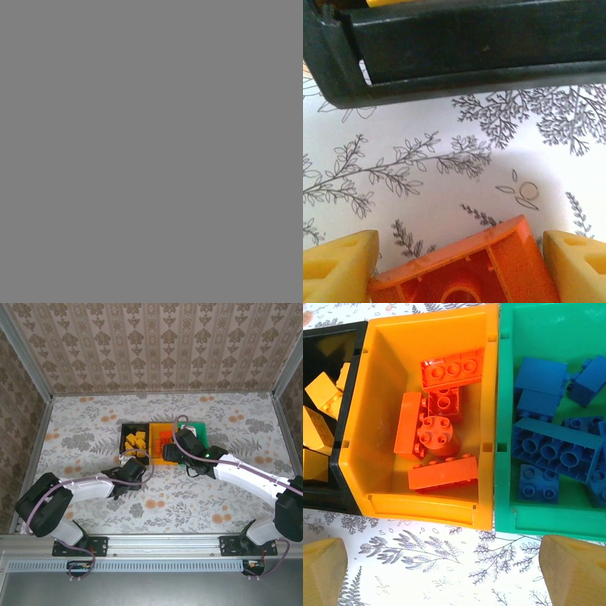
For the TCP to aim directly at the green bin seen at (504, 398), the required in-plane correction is 4.5cm right and 3.4cm up.
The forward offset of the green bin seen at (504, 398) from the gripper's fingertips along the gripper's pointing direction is 10.4cm.
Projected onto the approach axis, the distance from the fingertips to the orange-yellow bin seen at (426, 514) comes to 10.0cm.
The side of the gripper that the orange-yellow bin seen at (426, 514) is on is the left.
